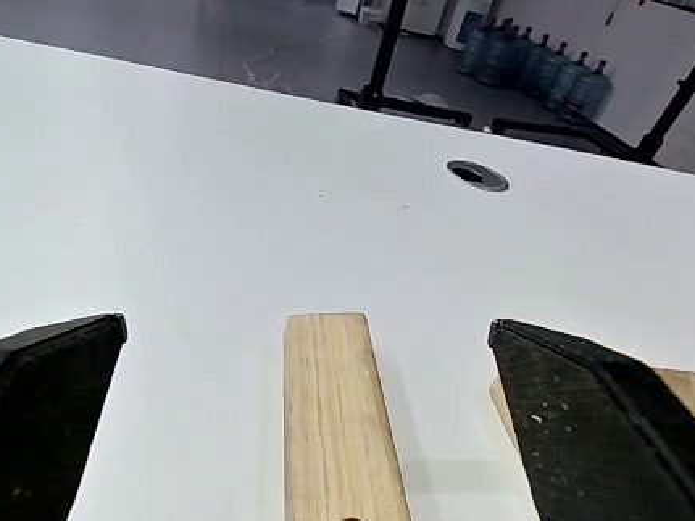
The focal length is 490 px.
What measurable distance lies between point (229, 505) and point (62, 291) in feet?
0.413

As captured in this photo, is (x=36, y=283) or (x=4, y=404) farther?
(x=36, y=283)

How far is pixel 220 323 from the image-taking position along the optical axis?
22.3 cm

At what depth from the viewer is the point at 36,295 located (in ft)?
0.678

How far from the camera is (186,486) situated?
0.157 meters

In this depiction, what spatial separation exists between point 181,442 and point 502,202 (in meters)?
0.343

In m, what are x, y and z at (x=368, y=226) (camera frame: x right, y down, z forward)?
(0.014, -0.023, 0.335)

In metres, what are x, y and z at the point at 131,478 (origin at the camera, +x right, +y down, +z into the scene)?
(-0.072, 0.072, 0.155)

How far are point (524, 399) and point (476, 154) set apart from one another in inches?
17.87

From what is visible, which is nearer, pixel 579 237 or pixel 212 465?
pixel 212 465

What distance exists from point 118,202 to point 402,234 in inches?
7.14

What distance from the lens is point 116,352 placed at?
0.303ft

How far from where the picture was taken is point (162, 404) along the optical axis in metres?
0.180

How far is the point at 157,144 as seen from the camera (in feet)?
1.146

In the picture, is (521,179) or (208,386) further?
(521,179)

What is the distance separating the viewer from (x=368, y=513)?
0.463 feet

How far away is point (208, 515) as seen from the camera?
0.152m

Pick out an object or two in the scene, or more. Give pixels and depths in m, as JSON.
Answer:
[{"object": "loose leg", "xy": [345, 515], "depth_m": 0.139}]
